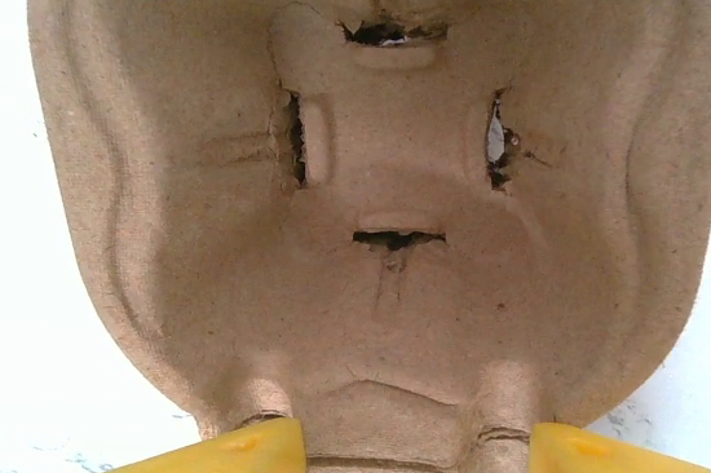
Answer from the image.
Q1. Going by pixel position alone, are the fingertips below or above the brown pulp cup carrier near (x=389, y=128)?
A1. The fingertips appear below the brown pulp cup carrier near (x=389, y=128) in the shot.

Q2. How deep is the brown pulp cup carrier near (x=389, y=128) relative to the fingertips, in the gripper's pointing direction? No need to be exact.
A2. 5 cm or so.

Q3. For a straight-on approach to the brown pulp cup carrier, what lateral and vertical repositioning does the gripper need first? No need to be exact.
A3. Move 1 cm left and 5 cm up.

